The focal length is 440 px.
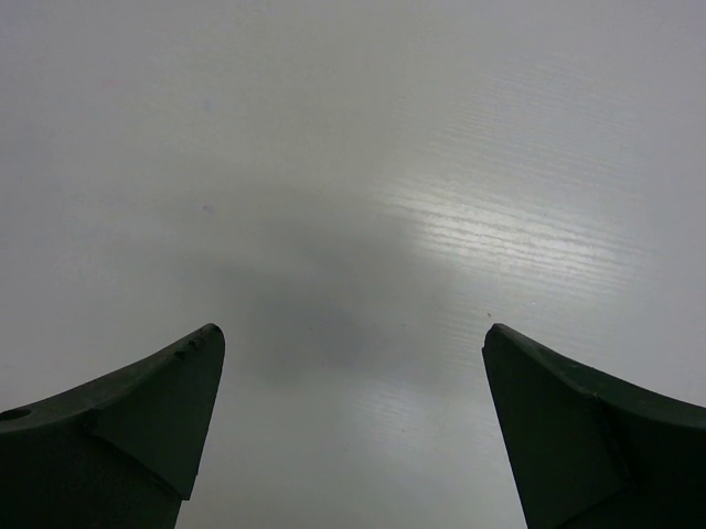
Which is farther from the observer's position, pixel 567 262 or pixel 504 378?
pixel 567 262

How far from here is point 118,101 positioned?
29.1 centimetres

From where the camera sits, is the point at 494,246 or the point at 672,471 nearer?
the point at 672,471

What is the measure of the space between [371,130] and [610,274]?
17.7 centimetres

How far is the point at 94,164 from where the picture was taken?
0.972 ft

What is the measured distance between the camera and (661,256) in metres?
0.268

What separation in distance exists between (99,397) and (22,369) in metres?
0.305

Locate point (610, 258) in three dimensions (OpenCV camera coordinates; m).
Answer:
(0.159, -0.006, 0.271)

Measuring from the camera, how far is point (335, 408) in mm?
295

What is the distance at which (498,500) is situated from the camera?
290mm

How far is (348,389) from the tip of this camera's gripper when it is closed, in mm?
156

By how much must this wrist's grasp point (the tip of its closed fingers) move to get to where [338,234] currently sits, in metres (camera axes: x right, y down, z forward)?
(-0.011, -0.045, 0.136)

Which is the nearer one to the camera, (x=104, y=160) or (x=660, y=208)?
(x=660, y=208)

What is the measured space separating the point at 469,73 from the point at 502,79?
0.068 feet

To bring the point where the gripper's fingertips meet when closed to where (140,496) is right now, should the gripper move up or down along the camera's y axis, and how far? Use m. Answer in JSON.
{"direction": "down", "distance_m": 0.025}

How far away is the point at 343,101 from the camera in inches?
10.94

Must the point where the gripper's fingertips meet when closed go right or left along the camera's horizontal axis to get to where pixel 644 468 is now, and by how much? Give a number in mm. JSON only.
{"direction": "right", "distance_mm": 46}

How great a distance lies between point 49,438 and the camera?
0.064 m

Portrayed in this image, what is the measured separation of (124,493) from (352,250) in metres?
0.213

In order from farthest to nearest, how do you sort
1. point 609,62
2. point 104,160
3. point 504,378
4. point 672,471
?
point 104,160 → point 609,62 → point 504,378 → point 672,471

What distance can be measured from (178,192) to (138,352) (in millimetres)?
116

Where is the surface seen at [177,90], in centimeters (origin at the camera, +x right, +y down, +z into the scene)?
(-12.1, -11.8, 28.7)

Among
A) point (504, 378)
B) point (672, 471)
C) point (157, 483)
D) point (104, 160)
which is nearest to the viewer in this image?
point (672, 471)

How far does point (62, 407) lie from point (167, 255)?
0.767ft

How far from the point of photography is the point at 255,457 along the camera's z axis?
0.994 feet

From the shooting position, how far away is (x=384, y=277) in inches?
11.20

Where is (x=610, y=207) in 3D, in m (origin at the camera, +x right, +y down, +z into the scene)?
(0.157, -0.037, 0.268)
